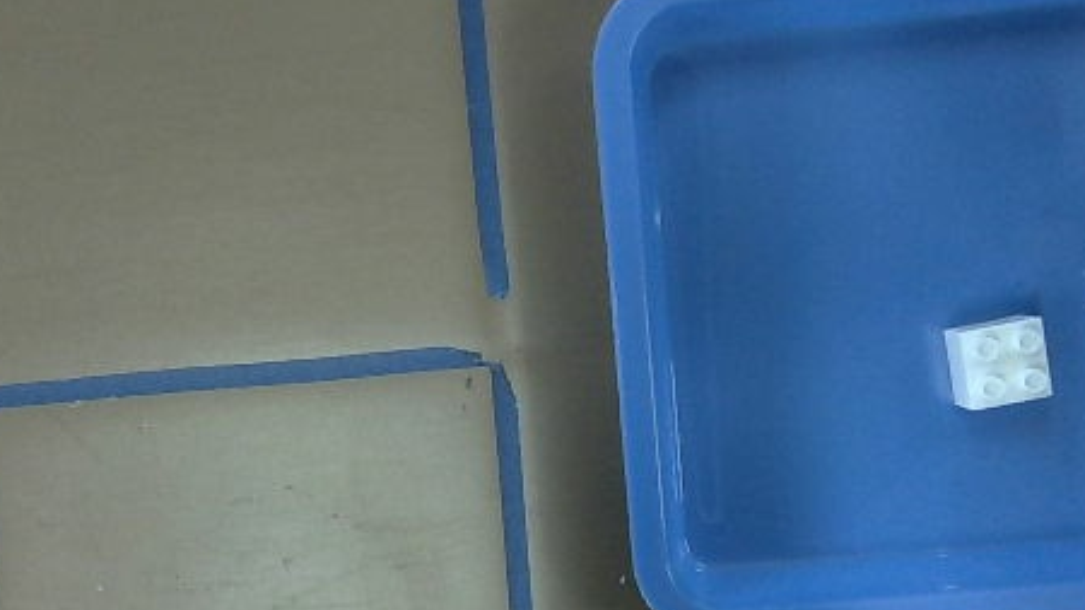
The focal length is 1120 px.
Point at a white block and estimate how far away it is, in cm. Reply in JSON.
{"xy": [999, 360], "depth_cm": 44.5}
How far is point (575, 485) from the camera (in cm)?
48.2
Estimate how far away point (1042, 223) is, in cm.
45.5
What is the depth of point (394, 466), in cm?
48.6
